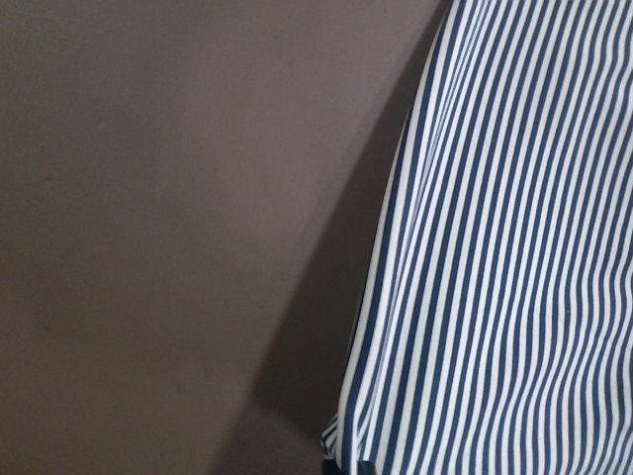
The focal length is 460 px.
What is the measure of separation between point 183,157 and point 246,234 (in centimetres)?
4.6

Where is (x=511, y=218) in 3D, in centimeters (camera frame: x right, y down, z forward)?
(9.6, -1.1, 22.6)

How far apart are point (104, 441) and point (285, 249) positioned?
114mm

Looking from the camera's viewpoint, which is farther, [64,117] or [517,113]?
[517,113]

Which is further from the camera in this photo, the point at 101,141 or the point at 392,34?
the point at 392,34

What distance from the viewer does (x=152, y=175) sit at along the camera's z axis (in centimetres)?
21.1

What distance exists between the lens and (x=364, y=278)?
21.3cm

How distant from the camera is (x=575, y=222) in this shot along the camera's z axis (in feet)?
0.76

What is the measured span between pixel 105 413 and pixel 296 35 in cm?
19.5

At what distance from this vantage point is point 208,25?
222mm

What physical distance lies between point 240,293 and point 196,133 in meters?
0.08

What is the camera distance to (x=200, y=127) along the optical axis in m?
0.22

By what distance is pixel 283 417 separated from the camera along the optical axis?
0.21 meters

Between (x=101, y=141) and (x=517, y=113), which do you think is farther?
(x=517, y=113)

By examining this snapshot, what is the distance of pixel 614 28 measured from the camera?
0.787 feet

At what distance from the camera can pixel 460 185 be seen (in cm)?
22.3

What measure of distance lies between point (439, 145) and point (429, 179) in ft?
0.06

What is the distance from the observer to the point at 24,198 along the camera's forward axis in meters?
0.20

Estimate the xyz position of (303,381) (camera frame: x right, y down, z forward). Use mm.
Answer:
(-6, 64, 209)

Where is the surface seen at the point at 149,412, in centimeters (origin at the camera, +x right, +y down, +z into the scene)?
(-7.3, 7.5, 20.1)

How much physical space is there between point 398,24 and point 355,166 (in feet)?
0.25
